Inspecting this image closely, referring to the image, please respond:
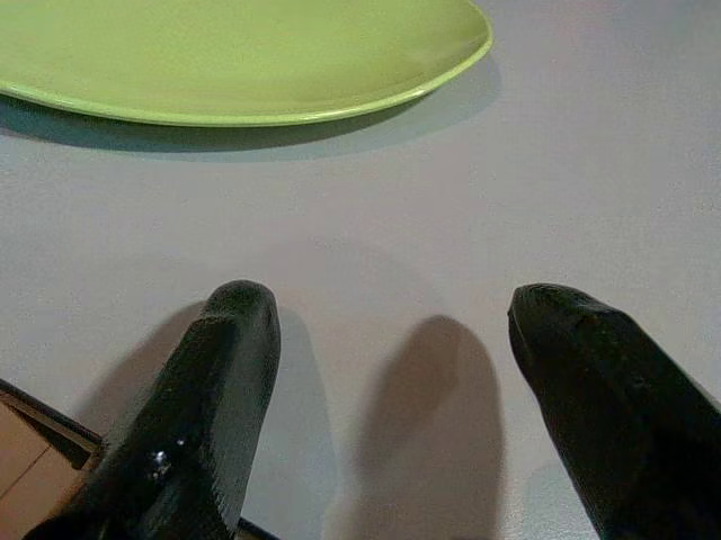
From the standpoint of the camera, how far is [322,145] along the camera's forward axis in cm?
15.2

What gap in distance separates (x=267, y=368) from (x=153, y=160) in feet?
0.27

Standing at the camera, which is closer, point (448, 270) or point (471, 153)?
point (448, 270)

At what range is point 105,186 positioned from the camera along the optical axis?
12.5 cm

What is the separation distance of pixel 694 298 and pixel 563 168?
0.201ft

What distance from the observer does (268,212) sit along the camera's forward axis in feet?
0.42

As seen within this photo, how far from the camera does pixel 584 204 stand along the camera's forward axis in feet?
0.51

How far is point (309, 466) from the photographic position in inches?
3.58

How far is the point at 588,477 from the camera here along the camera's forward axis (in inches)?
2.78

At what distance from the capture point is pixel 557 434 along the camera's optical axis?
0.08 m

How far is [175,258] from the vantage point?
4.51 inches

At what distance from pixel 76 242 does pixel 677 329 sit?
16.4cm

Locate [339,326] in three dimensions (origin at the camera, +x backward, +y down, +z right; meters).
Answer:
(-0.112, 0.015, -0.005)

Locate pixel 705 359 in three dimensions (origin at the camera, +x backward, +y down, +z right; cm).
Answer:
(-12.4, 2.6, 9.5)

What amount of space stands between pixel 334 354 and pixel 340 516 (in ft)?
0.11

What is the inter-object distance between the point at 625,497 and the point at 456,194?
10.3cm

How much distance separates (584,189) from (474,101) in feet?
0.19

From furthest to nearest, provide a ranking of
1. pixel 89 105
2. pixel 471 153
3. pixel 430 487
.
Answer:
pixel 471 153, pixel 89 105, pixel 430 487

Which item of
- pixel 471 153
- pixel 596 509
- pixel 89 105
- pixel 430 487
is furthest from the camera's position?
pixel 471 153

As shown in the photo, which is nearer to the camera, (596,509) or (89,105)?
(596,509)

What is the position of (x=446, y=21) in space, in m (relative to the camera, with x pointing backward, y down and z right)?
(-0.201, -0.108, 0.039)

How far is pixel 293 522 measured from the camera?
84mm

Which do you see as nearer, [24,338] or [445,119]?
[24,338]
